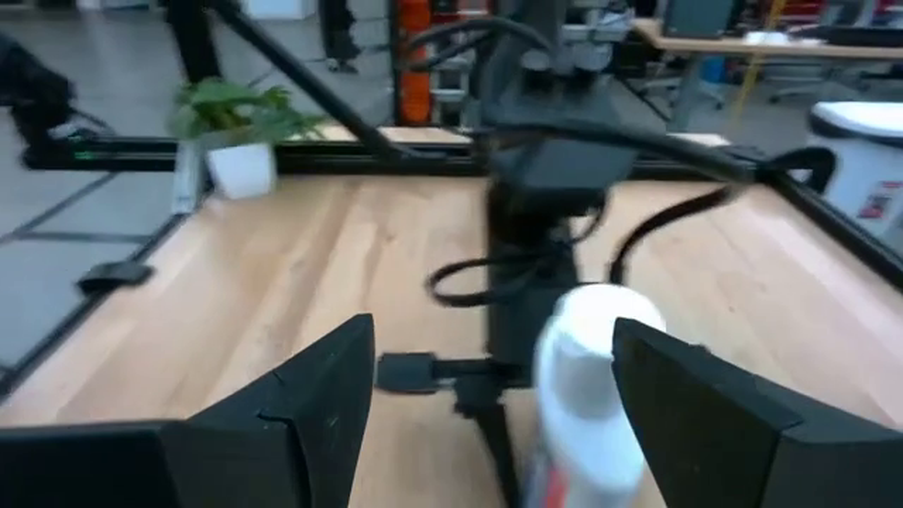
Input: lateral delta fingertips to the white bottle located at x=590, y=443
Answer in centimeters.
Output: 2.5 cm to the right.
